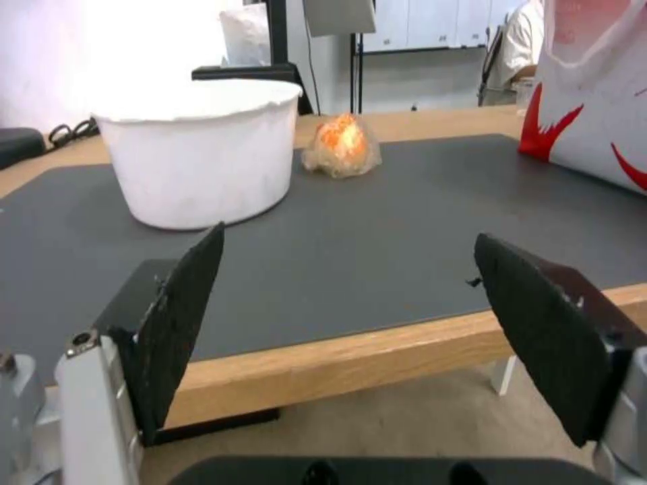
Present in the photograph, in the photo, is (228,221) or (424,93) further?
(424,93)

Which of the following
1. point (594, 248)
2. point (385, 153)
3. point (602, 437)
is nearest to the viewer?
point (602, 437)

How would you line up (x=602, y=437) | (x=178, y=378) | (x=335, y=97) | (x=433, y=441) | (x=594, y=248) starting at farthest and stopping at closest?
(x=335, y=97)
(x=433, y=441)
(x=594, y=248)
(x=178, y=378)
(x=602, y=437)

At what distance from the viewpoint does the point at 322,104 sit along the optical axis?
2.994m

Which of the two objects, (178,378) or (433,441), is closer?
(178,378)

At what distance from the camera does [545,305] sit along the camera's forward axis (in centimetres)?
9.2

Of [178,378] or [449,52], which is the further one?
[449,52]

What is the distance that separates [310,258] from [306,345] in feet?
0.283

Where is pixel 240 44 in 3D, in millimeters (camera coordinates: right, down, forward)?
(-163, -300, 653)

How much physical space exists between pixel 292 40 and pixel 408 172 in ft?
8.679

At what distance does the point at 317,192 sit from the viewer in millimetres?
405

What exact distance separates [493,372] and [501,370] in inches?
1.53

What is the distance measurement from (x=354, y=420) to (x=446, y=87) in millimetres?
2928

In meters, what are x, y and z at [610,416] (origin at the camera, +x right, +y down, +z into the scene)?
(0.067, 0.030, 0.075)

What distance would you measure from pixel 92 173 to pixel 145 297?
50.1cm

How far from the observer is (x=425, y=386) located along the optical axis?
120.1 cm

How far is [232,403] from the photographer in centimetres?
20.9

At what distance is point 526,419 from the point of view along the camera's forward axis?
3.543ft

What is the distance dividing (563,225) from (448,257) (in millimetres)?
142

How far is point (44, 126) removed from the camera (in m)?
0.720

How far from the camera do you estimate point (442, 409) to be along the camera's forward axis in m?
1.119

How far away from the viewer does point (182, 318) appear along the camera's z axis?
10.0 centimetres

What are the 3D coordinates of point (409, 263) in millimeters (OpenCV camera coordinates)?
(74, 12, 280)
